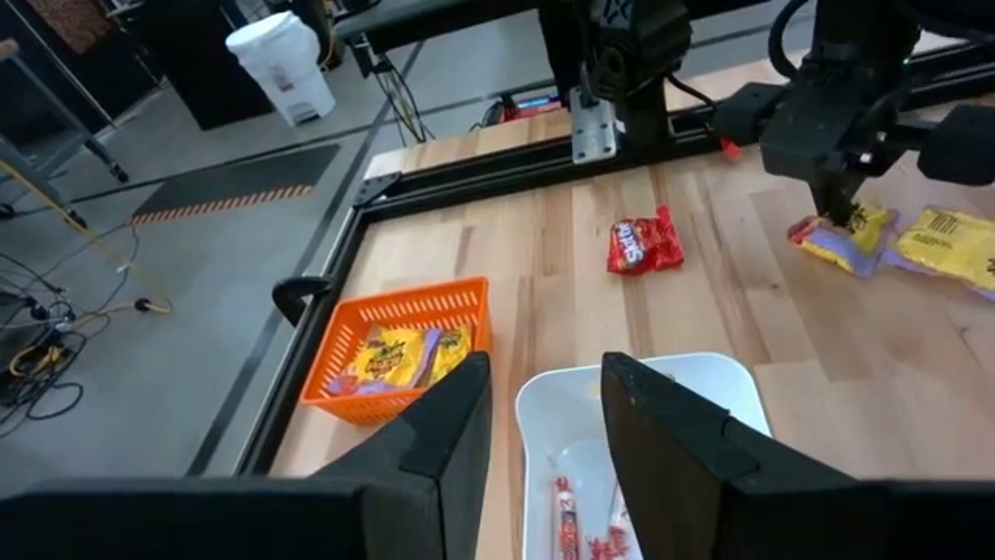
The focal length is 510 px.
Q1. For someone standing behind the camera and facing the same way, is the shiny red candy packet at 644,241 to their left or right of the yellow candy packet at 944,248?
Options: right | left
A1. left

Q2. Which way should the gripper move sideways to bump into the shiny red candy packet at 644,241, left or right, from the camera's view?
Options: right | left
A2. right

